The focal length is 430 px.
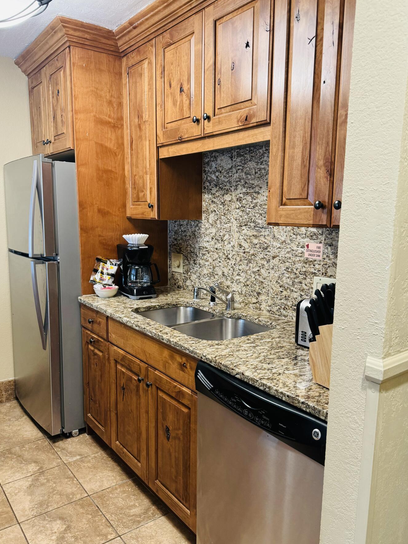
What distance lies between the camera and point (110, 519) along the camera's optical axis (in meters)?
2.02

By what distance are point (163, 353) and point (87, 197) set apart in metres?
1.21

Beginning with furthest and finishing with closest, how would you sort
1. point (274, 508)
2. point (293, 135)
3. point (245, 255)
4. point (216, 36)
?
1. point (245, 255)
2. point (216, 36)
3. point (293, 135)
4. point (274, 508)

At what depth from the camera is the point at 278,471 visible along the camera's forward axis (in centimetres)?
131

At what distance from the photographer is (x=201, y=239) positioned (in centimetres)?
269

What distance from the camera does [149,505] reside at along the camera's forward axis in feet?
6.99

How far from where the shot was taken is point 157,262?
296 centimetres

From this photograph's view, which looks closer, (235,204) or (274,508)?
(274,508)

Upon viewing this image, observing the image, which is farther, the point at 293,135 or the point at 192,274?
the point at 192,274

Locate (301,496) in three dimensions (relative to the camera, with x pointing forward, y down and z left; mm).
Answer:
(1237, 652, -282)

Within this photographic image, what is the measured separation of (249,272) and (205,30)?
3.84ft

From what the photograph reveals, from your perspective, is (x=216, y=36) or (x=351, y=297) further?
(x=216, y=36)

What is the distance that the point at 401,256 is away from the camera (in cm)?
90

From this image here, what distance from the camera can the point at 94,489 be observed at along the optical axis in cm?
224

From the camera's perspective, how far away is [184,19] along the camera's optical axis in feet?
6.89

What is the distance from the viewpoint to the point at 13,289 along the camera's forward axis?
3.12 meters

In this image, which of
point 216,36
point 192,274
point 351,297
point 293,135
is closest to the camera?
point 351,297

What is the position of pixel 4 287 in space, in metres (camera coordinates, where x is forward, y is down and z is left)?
(3.26, 0.12, 1.52)

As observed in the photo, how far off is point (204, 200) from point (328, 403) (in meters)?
1.72

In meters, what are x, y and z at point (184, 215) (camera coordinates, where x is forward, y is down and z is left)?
(2.58, -0.33, 0.12)

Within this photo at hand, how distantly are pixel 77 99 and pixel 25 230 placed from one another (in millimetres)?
880

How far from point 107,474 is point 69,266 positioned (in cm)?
123

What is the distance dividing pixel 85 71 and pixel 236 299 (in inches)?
63.2
